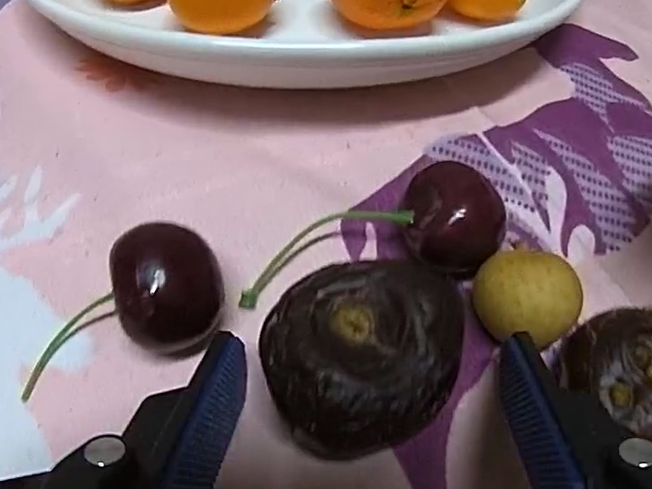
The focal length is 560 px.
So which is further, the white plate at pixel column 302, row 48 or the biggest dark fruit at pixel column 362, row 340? The white plate.
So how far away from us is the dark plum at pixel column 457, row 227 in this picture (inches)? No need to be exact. Approx. 5 in.
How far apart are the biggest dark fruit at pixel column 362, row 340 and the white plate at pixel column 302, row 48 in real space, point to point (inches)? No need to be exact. Approx. 3 in.
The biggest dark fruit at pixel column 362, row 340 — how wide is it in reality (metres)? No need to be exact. Approx. 0.04 m.
